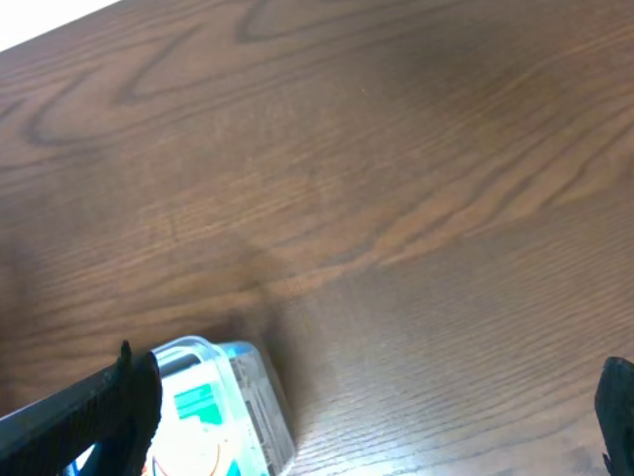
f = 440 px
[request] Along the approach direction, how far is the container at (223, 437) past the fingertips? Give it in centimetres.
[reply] 15.1
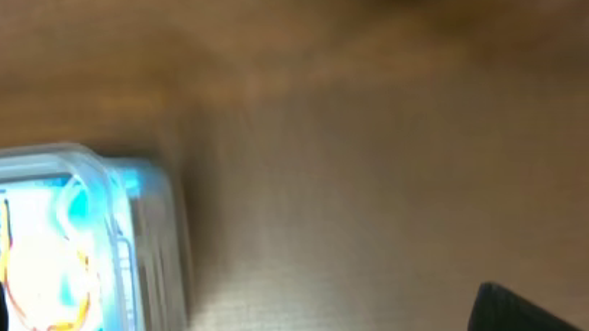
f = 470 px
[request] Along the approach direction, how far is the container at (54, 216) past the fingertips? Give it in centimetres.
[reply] 12.7
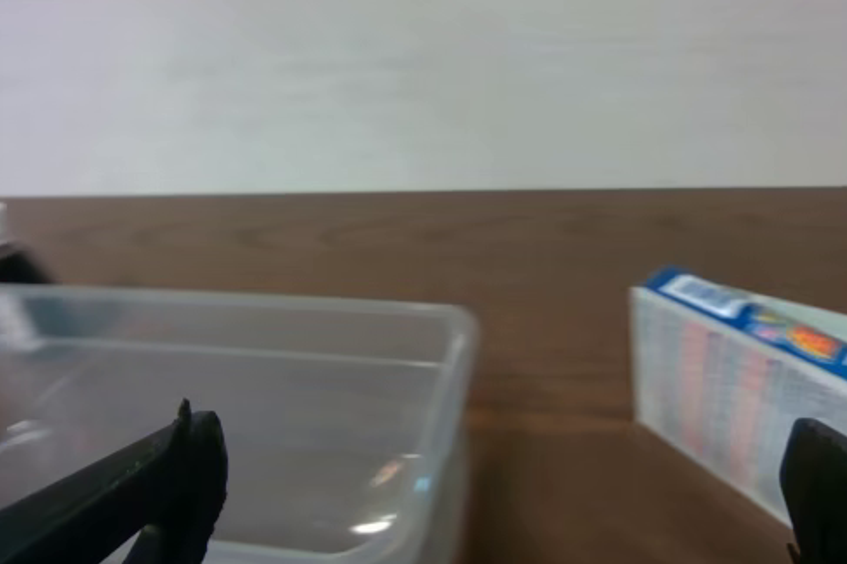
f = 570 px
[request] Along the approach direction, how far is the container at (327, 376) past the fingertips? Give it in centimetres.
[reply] 16.8
